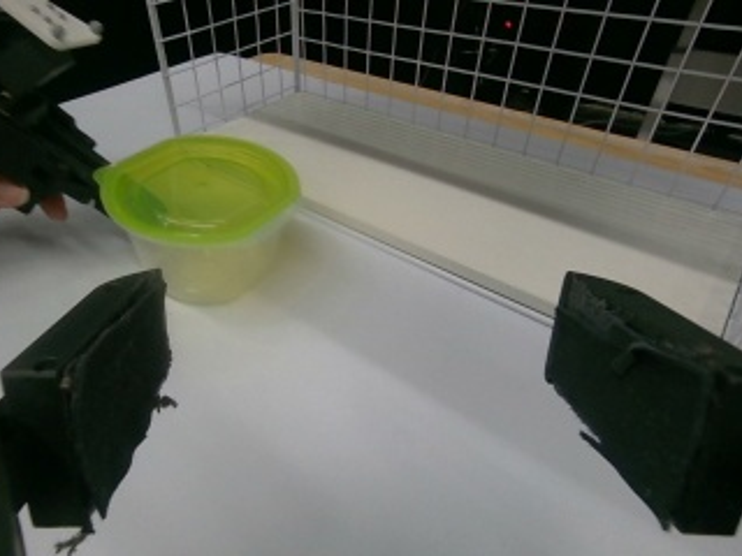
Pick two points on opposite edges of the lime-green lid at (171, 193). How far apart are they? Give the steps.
Physical span ≈ 11.1 cm
Edges: (102, 204), (294, 176)
Span in pixels = √((294 − 102)² + (204 − 176)²) = 194 px
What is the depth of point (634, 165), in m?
0.39
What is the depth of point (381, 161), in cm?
39.7
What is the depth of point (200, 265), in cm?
27.3
